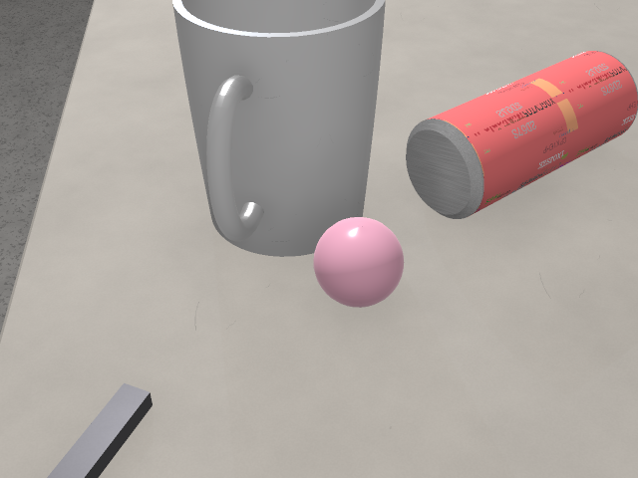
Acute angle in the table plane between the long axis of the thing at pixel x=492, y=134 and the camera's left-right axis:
38 degrees
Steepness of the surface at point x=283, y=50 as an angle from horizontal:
89 degrees
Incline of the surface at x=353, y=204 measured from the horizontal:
86 degrees
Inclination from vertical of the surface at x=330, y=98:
2 degrees
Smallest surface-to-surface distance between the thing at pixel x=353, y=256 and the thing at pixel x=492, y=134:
5.0 cm
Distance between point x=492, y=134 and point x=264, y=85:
12.1 cm
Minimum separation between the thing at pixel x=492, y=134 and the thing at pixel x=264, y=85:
2.1 cm
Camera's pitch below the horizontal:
38 degrees
